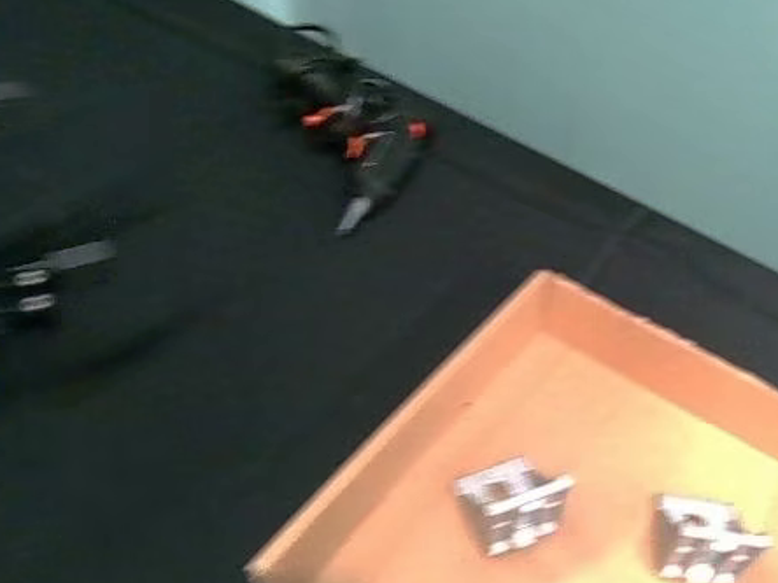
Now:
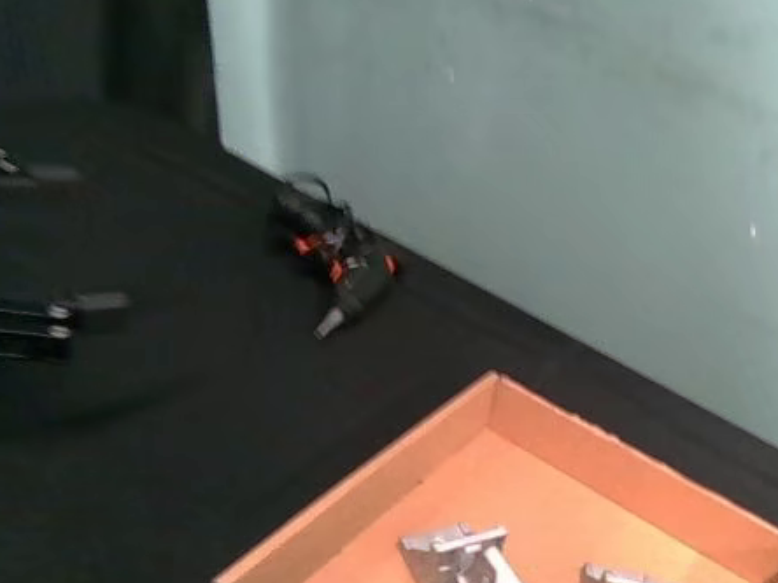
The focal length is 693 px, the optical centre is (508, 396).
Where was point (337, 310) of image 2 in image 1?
[360, 200]
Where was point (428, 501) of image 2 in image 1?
[479, 427]
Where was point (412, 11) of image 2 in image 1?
out of view
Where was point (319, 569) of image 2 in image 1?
[367, 520]
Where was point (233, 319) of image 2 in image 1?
[246, 217]
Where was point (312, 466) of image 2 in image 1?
[349, 395]
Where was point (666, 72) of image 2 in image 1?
out of view
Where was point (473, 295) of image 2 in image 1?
[516, 156]
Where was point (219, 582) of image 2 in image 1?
[255, 567]
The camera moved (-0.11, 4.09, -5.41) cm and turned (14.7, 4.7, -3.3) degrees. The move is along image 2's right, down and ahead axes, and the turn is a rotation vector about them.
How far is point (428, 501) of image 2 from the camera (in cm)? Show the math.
Same point in image 1: (479, 427)
Lens distortion: small
With the camera's turn undone = (479, 427) rotated by (-14.7, -4.7, 3.3) degrees = (412, 609)
Parallax in y = 609 − 501 = 108 px
Pixels from centre = 609 − 396 = 213 px
Depth = (focal length × move down − pixels from centre × move ahead) ÷ parallax = (693 × 4.09 − 213 × (-5.41)) ÷ 108 = (2834.37 − (-1152.33)) ÷ 108 = 3986.7 ÷ 108 = 36.9 cm
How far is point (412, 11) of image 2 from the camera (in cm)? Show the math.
Same point in image 1: out of view, so can't triangulate
Depth by eye ≈ 81.5 cm
